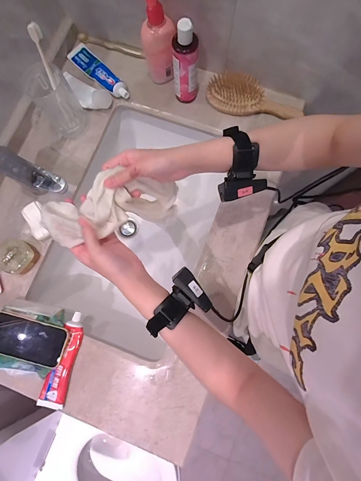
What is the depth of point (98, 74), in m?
0.580
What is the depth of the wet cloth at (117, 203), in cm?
38.5
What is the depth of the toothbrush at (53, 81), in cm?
48.6
